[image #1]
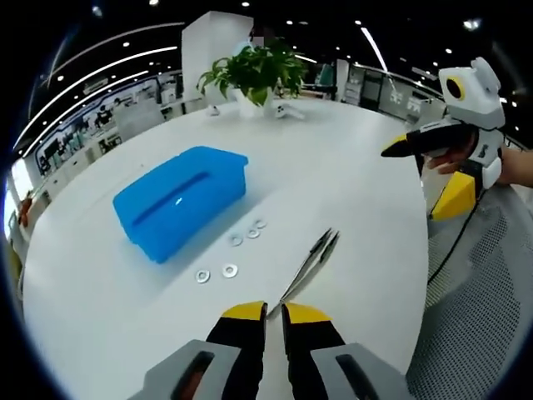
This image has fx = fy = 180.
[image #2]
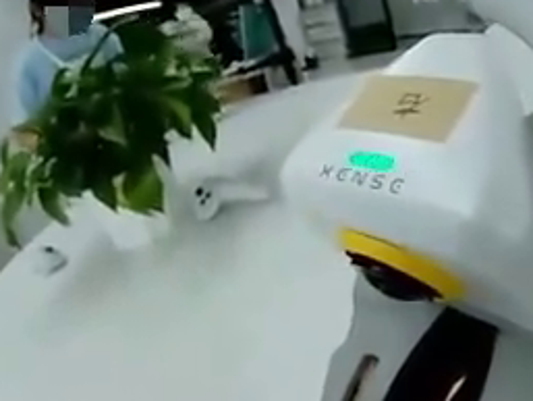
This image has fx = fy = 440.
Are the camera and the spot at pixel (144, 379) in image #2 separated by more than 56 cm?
no

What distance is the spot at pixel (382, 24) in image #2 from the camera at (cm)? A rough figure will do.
493 cm

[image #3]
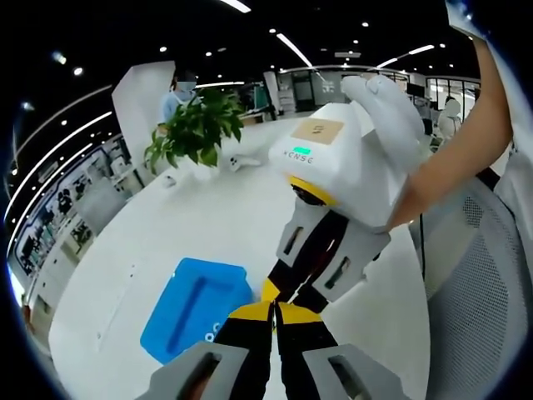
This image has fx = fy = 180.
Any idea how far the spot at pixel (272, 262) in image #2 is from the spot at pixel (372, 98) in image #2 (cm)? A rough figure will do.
42 cm

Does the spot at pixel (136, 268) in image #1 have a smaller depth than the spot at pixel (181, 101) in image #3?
yes

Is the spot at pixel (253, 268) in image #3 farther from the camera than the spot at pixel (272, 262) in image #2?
no

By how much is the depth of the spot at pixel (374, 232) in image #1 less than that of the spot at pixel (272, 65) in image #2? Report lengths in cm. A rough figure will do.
159 cm

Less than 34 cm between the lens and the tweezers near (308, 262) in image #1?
yes

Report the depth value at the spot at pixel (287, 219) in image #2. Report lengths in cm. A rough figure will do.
59 cm

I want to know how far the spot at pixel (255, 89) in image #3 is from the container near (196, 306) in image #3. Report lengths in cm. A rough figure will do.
176 cm

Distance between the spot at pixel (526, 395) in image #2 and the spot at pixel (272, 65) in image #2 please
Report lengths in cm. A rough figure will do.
181 cm

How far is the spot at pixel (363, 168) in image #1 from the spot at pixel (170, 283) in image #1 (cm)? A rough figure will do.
37 cm

